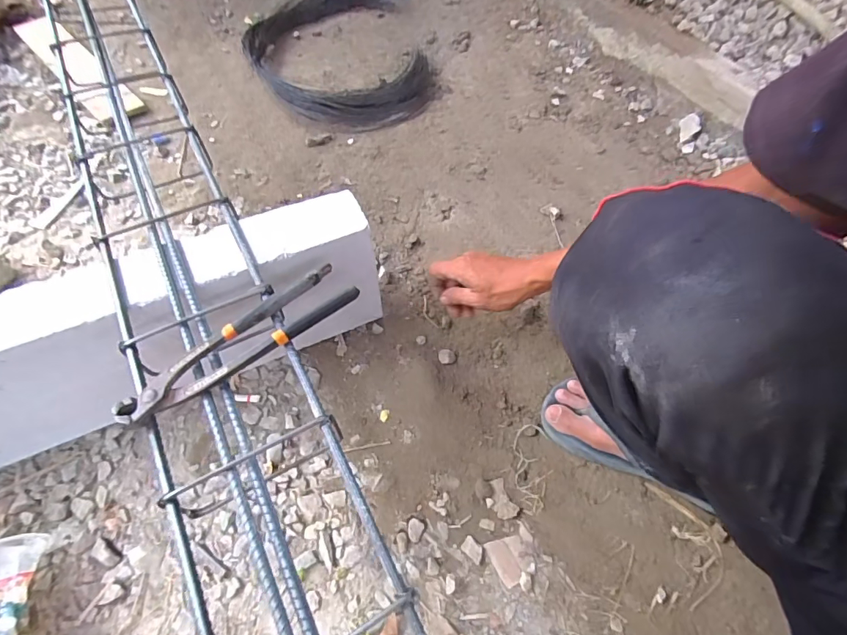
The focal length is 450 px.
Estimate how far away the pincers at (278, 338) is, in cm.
41.1
